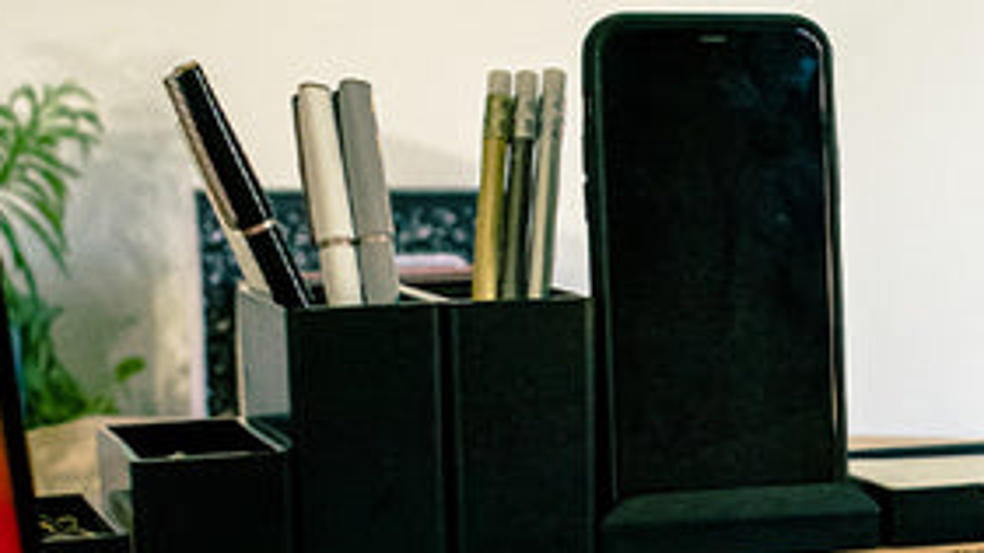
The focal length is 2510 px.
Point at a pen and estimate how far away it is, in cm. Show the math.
Location: (232, 187)
Edge pixels: (176, 68), (292, 306)
Size in pixels = sqrt((292 - 176)**2 + (306 - 68)**2) = 265 px
Real size ~ 7.5 cm
Distance = focal length * real size / size in pixels = 2510 * 7.5 / 265 = 71.0 cm
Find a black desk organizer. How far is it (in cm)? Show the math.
Location: (428, 435)
Edge pixels: (243, 386), (590, 474)
Size in pixels = sqrt((590 - 243)**2 + (474 - 386)**2) = 358 px
Real size ~ 10.1 cm
Distance = focal length * real size / size in pixels = 2510 * 10.1 / 358 = 70.8 cm
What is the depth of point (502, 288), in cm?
73.1
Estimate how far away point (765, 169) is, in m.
0.740
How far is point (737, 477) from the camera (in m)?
0.741
